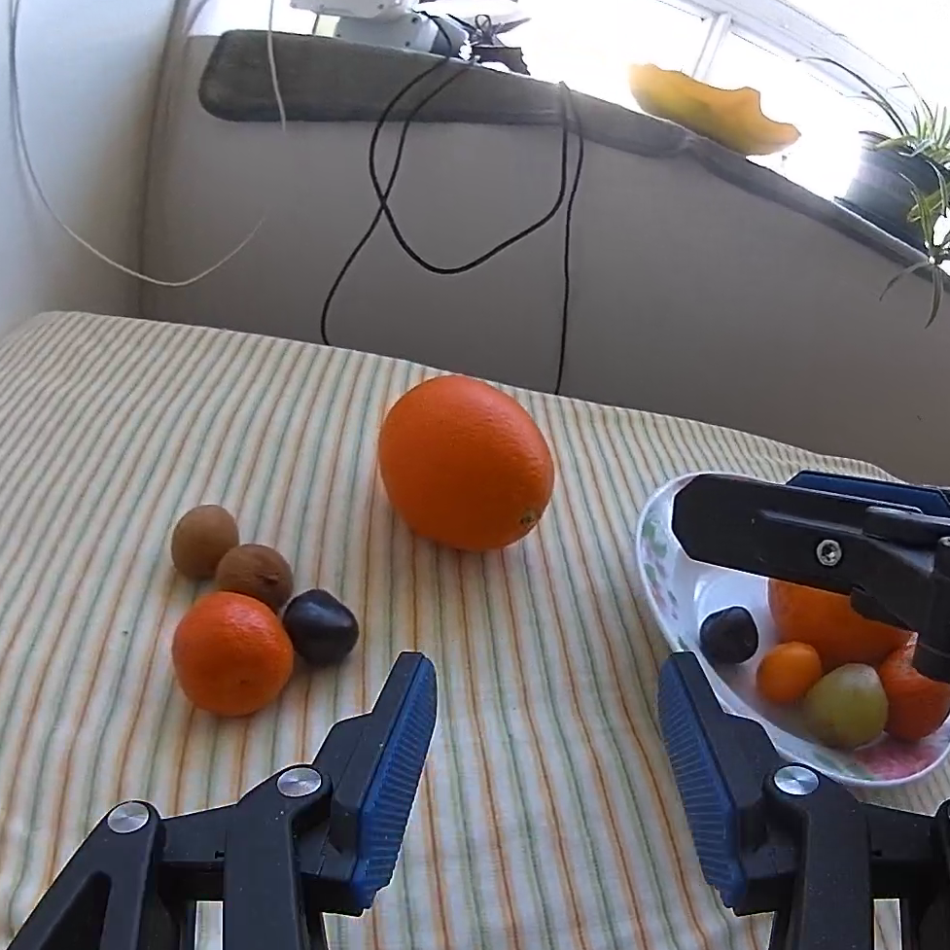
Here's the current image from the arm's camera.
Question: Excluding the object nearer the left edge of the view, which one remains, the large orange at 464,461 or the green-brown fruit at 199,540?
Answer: the large orange

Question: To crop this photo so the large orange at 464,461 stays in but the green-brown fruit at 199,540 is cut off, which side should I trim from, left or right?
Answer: left

